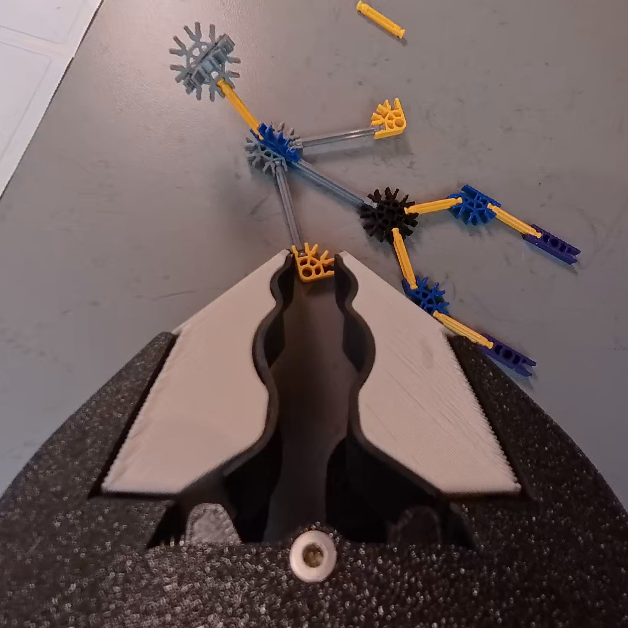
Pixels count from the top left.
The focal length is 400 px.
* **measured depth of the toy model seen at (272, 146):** 15.7 cm
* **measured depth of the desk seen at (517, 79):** 18.4 cm
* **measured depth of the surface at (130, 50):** 16.7 cm
